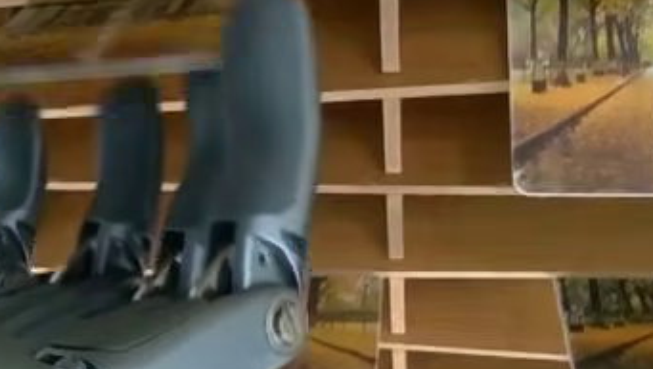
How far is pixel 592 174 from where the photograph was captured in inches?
5.95

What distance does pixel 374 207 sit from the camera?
19.7cm

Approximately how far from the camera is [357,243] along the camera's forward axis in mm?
193

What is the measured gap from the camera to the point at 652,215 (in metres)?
0.185

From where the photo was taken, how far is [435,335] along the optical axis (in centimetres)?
20.4

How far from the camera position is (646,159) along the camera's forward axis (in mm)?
150

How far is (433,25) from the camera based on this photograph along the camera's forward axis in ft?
0.537

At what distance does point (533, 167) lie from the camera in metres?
0.153

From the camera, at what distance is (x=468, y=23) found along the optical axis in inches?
6.43
